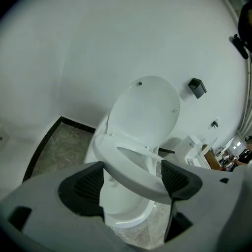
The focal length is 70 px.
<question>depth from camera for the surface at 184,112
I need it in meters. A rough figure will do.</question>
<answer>0.72</answer>
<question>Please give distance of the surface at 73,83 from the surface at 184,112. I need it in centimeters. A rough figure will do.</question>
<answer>116</answer>
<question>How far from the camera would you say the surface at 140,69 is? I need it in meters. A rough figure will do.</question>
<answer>0.47</answer>
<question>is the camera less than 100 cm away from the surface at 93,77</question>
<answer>yes</answer>
